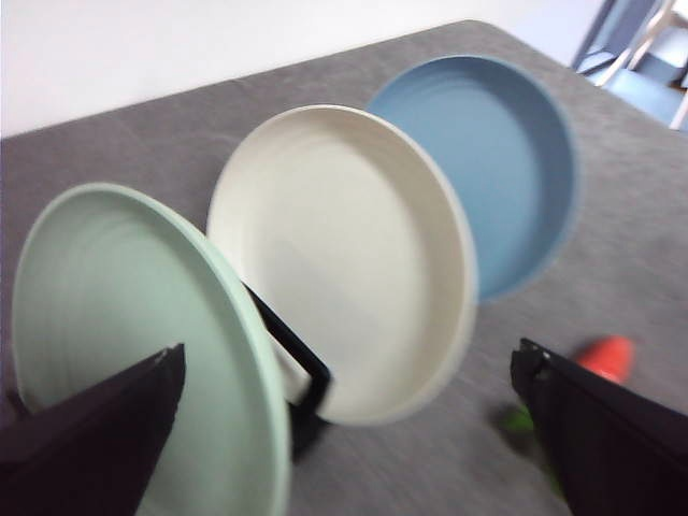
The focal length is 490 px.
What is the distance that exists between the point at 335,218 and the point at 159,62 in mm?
348

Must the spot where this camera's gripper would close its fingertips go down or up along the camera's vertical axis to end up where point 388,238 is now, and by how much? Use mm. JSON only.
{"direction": "up", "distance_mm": 40}

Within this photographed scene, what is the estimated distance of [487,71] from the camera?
394mm

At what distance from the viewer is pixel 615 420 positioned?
0.303 feet

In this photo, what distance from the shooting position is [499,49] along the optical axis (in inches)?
33.78

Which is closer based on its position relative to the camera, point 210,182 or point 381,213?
point 381,213

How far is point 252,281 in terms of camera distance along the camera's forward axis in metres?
0.365

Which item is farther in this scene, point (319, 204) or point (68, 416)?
point (319, 204)

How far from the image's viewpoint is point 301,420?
32.8 cm

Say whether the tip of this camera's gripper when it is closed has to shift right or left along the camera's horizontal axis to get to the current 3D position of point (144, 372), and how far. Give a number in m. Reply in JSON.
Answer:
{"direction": "left", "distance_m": 0.047}

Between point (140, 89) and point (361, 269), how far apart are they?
38.2 cm

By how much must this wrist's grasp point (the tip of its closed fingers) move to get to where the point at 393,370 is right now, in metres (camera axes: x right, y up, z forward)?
(0.027, -0.044, 0.175)

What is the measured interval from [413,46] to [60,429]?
82.2cm

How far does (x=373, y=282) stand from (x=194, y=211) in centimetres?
23.5

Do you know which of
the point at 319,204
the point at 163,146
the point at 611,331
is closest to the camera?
the point at 319,204

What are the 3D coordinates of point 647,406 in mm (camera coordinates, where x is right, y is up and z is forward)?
(57, -28, 94)

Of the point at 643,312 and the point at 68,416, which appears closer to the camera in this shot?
the point at 68,416

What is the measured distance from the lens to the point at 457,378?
403 millimetres

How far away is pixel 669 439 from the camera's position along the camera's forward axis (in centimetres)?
8.2

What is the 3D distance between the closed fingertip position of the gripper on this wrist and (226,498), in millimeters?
138

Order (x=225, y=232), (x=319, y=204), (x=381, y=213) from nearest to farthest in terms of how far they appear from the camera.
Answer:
1. (x=381, y=213)
2. (x=319, y=204)
3. (x=225, y=232)

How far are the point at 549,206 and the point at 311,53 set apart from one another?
0.464 metres

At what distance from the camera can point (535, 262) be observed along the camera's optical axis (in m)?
0.379

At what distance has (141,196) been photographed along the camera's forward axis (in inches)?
8.73

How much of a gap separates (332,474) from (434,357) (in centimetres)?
12.1

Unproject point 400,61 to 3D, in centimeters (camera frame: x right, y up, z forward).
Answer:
(7.5, 30.6, 76.0)

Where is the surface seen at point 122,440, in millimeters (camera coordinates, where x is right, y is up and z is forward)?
(-47, -37, 101)
